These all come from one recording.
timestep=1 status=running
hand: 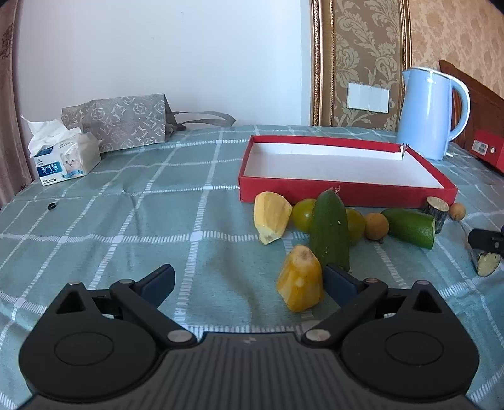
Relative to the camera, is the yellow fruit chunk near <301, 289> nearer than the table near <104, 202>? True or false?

True.

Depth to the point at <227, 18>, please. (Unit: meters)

0.588

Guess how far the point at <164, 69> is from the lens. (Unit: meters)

0.663

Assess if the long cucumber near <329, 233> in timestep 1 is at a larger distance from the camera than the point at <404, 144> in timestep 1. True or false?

False.

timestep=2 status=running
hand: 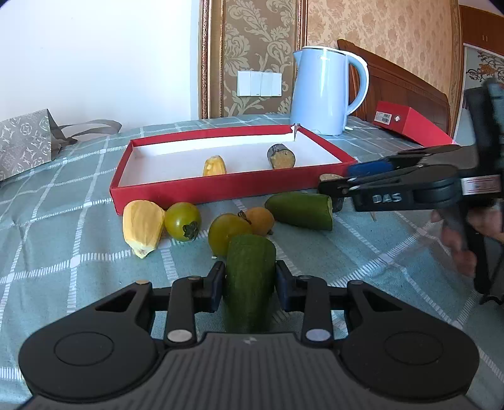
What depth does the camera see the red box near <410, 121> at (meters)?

0.579

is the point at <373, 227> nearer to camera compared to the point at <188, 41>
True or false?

True.

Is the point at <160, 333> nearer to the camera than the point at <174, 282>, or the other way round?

point at <174, 282>

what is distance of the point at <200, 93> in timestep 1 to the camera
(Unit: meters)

0.723

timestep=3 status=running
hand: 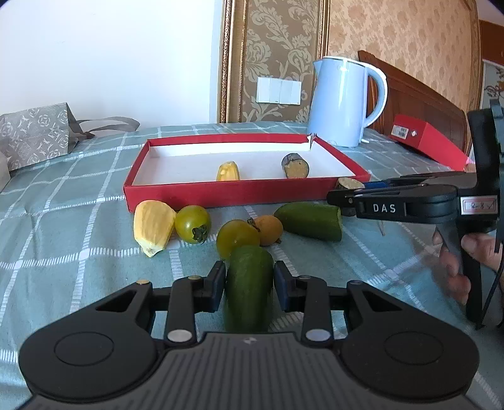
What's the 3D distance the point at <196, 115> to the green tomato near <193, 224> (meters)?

0.672

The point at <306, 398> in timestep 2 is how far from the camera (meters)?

0.038

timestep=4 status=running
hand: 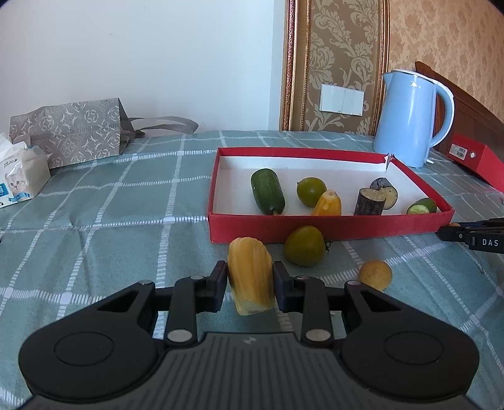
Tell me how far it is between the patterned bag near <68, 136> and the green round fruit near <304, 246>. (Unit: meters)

0.477

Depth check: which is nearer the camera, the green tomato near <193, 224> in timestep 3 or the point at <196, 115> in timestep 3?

green tomato near <193, 224> in timestep 3

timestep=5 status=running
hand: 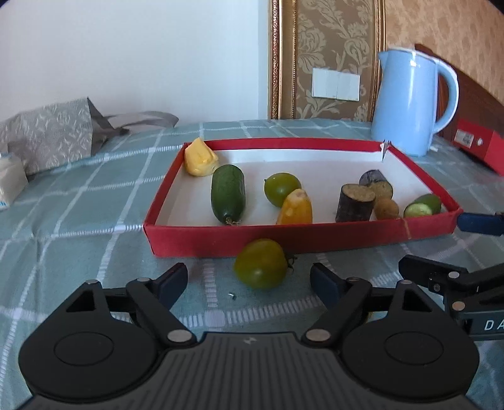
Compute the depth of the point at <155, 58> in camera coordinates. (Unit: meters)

0.538

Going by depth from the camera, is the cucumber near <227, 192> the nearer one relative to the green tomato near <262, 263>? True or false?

False.

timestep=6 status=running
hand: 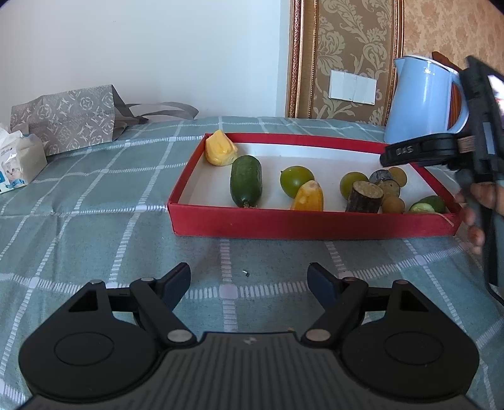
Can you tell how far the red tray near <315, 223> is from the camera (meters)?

0.185

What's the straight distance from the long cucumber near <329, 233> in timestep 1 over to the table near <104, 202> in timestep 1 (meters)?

0.296

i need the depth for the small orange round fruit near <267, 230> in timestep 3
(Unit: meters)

0.209

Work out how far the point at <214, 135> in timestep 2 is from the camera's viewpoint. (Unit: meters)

0.405

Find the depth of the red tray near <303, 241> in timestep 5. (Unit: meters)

0.175

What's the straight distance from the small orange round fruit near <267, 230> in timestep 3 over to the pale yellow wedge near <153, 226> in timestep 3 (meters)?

0.100

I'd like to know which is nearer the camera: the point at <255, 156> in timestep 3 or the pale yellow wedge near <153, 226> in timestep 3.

pale yellow wedge near <153, 226> in timestep 3

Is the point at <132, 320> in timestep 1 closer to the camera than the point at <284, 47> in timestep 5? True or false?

True.

